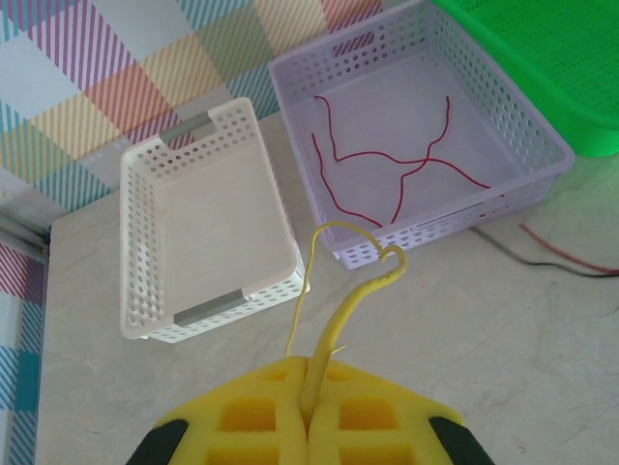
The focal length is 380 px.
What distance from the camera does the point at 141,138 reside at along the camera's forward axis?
0.600 metres

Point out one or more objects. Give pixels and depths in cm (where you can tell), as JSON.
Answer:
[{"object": "white basket", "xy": [136, 250], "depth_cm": 48.7}, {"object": "yellow cable", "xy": [365, 289]}]

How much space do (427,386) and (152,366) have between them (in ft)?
1.065

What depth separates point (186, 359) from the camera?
460 mm

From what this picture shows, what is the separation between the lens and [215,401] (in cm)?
7.0

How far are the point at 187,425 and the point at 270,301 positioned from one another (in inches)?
15.06

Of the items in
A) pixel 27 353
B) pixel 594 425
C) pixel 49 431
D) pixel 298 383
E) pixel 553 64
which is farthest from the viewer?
pixel 27 353

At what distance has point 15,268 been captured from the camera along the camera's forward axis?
62.2 centimetres

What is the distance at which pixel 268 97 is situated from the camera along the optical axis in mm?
618

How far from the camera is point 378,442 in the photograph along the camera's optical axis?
59mm

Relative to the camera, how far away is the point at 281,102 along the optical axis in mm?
506

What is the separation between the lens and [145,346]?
1.593 ft

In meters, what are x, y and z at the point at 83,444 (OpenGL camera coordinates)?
(-0.262, -0.250, -0.447)

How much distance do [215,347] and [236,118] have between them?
0.317 meters

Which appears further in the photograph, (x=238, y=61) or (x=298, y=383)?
(x=238, y=61)

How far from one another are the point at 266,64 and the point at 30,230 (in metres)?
0.493

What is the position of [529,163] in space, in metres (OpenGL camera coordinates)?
(0.253, 0.079, -0.422)

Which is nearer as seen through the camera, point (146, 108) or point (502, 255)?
point (502, 255)
